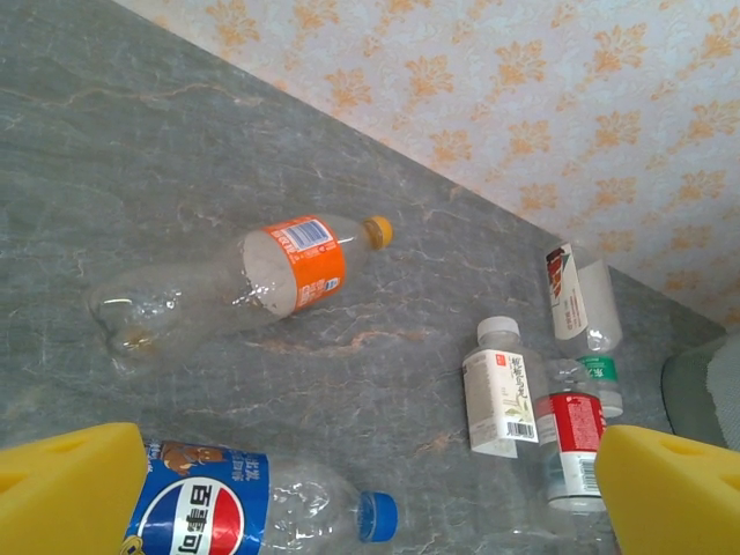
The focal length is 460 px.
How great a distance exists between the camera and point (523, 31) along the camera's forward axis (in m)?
0.452

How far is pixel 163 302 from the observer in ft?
0.900

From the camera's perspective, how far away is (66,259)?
1.064 feet

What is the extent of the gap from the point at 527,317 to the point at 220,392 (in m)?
0.360

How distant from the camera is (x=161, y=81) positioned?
449 millimetres

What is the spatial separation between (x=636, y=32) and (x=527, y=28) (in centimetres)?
10.3

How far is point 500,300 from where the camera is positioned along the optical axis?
0.523m

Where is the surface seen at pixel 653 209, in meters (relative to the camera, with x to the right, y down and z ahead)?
(0.381, -0.090, 0.593)

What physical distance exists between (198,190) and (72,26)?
0.212 meters

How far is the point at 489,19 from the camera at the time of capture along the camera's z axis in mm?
447

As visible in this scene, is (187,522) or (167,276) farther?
(167,276)

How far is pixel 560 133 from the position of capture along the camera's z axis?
0.531 metres

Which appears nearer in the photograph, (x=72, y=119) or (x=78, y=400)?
(x=78, y=400)

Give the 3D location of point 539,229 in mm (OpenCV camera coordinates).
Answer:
(246, -69, 637)

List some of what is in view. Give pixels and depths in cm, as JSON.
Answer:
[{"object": "orange-labelled bottle", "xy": [290, 264], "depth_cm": 32.8}, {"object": "Pepsi bottle", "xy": [214, 509], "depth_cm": 24.3}]

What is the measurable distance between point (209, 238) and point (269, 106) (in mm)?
198

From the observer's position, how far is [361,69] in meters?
0.507
